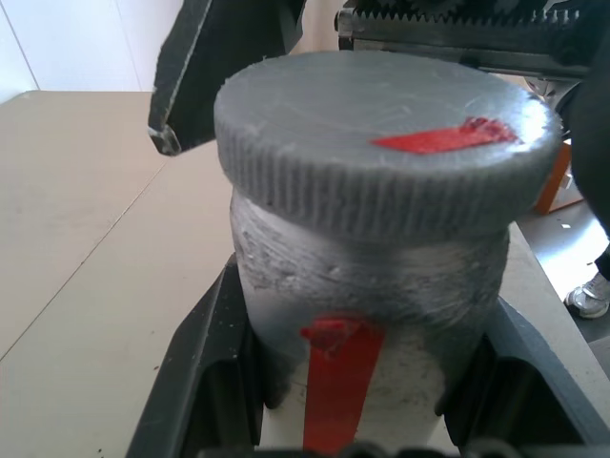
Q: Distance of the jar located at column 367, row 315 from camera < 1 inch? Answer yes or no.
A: No.
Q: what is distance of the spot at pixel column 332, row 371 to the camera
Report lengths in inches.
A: 2.2 inches.
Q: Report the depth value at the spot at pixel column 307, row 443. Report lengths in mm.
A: 69 millimetres.
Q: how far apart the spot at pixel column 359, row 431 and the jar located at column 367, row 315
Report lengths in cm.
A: 2.7 centimetres.
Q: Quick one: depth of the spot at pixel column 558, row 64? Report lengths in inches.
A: 2.8 inches.
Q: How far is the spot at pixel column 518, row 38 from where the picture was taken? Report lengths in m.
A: 0.073 metres.
